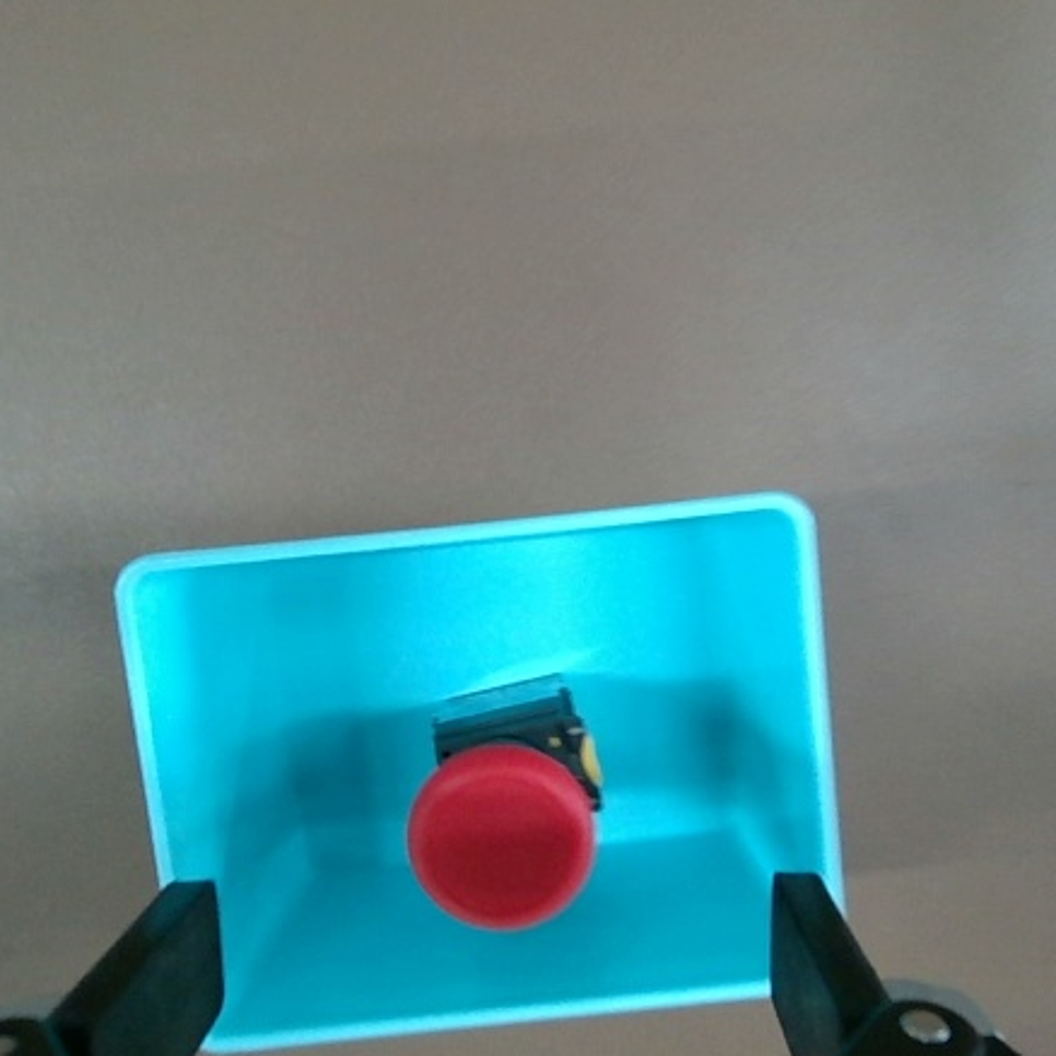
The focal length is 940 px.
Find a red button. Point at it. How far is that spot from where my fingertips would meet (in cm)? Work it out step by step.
Where the fingertips would meet: at (501, 898), depth ~ 16.4 cm
Red button: at (500, 830), depth ~ 18.7 cm
Forward = object depth - fingertip depth = 18.7 - 16.4 = 2.3 cm
Right of the fingertips ~ -0.2 cm
Down from the fingertips ~ -0.5 cm
Straight-line distance = sqrt(forward**2 + right**2 + down**2) = sqrt(2.3**2 + (-0.2)**2 + (-0.5)**2) = 2.4 cm
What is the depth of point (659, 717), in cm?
26.8
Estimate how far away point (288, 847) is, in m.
0.26
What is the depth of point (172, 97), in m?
0.25
